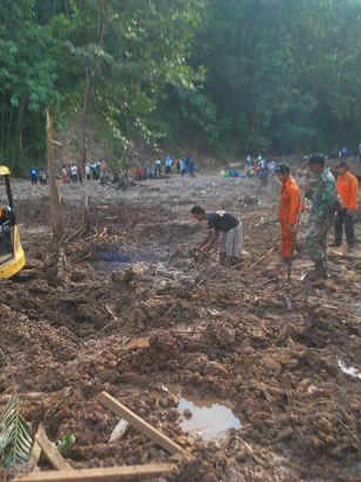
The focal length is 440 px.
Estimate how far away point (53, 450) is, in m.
2.967
